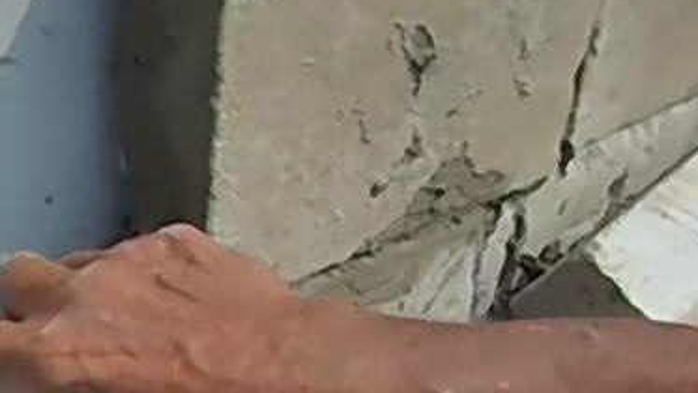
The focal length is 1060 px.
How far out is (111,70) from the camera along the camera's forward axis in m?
0.492

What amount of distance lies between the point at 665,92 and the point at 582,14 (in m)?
0.176

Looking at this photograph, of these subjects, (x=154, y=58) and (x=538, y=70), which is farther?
(x=538, y=70)

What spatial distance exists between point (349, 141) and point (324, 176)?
2.1cm

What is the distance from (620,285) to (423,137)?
0.153m

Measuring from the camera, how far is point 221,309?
355mm

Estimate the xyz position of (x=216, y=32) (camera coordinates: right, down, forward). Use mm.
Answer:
(-54, -66, 423)

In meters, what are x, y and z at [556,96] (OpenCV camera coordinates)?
(0.125, -0.061, 0.647)

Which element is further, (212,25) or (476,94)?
(476,94)

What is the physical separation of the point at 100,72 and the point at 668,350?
0.913 feet

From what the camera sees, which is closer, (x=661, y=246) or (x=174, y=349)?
(x=174, y=349)

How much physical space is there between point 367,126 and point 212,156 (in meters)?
0.097

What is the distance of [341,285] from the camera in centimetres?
56.1

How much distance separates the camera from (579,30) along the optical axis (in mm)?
640

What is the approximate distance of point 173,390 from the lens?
0.333m

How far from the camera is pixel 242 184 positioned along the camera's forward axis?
47.3cm

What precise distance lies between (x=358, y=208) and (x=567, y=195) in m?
0.220

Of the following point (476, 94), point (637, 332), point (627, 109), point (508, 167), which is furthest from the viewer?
point (627, 109)

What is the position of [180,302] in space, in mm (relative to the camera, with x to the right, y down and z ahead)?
(-56, 35, 354)

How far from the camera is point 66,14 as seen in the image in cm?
47.3

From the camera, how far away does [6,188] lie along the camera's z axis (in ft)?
1.615

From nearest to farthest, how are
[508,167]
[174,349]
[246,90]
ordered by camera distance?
[174,349] → [246,90] → [508,167]

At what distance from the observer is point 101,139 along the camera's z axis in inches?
20.00
